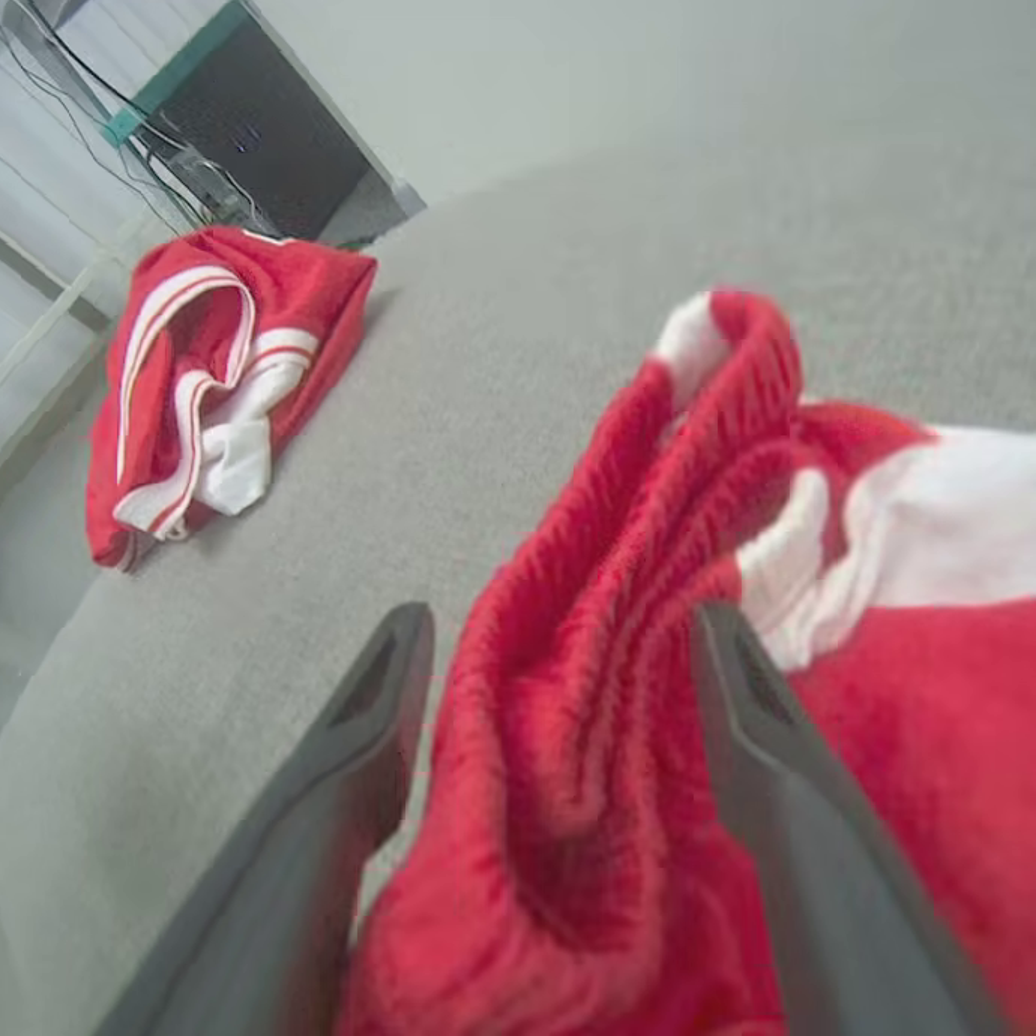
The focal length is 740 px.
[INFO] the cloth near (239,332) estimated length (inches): 6.1
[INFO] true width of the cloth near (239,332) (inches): 4.1
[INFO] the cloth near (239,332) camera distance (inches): 14.8
